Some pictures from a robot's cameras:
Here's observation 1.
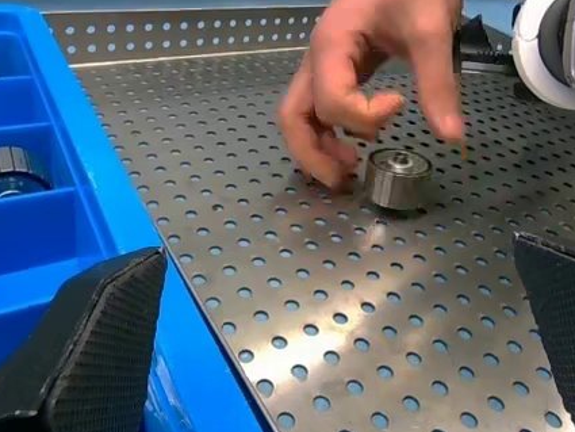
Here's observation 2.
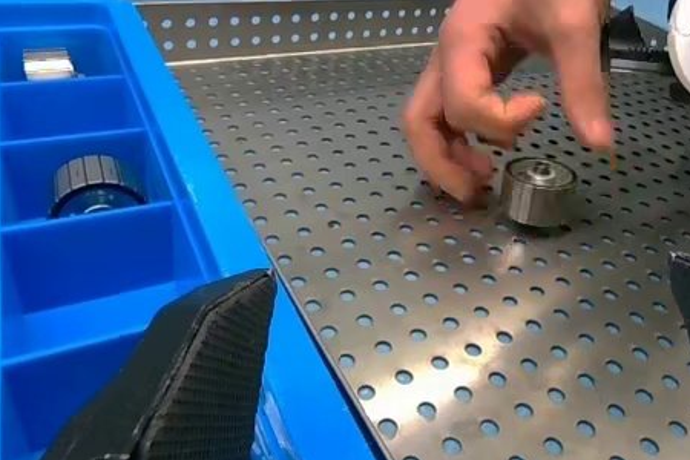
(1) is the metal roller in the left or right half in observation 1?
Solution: right
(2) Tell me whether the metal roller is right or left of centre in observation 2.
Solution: right
